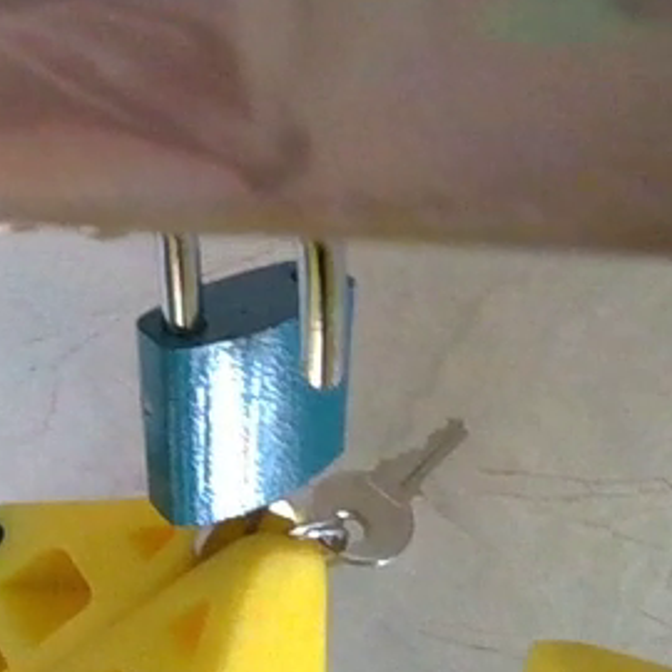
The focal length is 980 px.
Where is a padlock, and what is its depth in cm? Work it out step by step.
Location: (240, 409)
Opposite edges: (236, 516), (248, 270)
Apparent size = √((248 - 236)² + (516 - 270)²) = 246 px
Physical size ≈ 2.7 cm
Depth = focal length · physical size / apparent size = 980 · 2.7 / 246 = 10.8 cm
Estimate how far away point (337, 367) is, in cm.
10.4
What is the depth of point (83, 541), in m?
0.125
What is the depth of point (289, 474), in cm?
10.9
